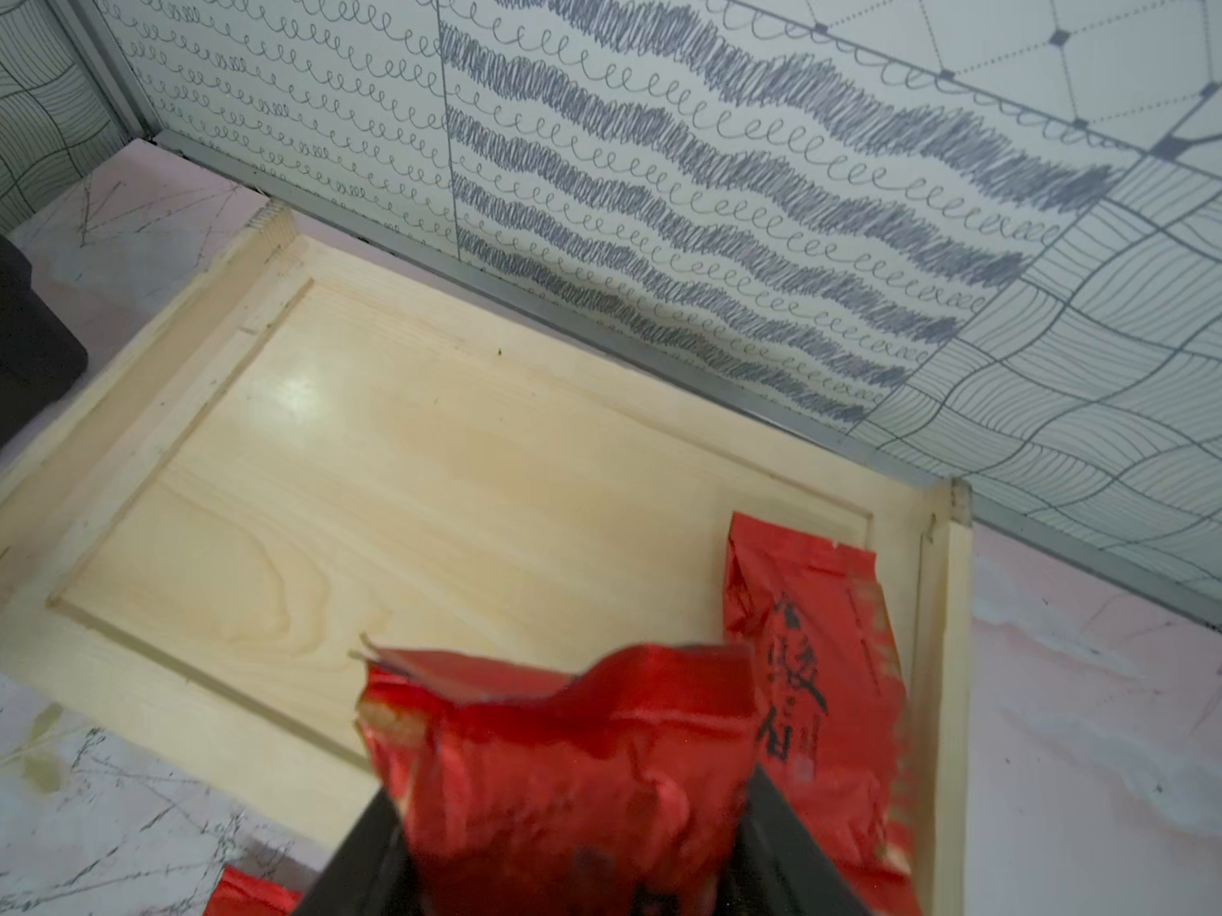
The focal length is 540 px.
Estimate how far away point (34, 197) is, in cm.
54.7
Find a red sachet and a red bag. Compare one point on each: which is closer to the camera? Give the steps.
Red sachet: at (567, 789), depth ≈ 6.4 cm
Red bag: at (804, 594), depth ≈ 18.1 cm
Compare the depths: 6.4 < 18.1
Closer to the camera: red sachet
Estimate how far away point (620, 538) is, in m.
0.203
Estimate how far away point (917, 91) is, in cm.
29.2
